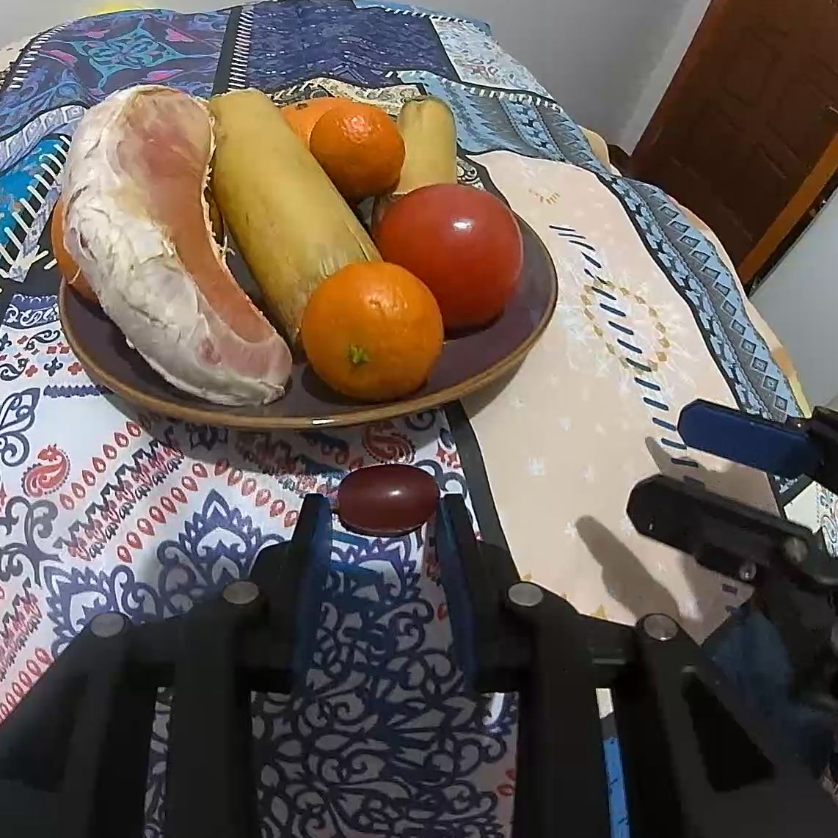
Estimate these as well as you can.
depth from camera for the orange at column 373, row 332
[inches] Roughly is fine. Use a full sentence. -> The camera sees the orange at column 373, row 332 at a depth of 4 in.
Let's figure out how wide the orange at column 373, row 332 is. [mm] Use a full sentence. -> The real width of the orange at column 373, row 332 is roughly 32 mm.
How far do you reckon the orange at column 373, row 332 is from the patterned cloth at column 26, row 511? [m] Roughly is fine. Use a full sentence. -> As the crow flies, the orange at column 373, row 332 to the patterned cloth at column 26, row 511 is 0.11 m.
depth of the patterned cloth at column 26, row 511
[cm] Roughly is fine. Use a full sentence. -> The depth of the patterned cloth at column 26, row 511 is 10 cm.
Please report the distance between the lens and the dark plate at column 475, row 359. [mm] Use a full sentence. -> The dark plate at column 475, row 359 sits 127 mm from the camera.
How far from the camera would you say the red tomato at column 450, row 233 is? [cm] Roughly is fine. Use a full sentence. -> The z-distance from the camera to the red tomato at column 450, row 233 is 12 cm.
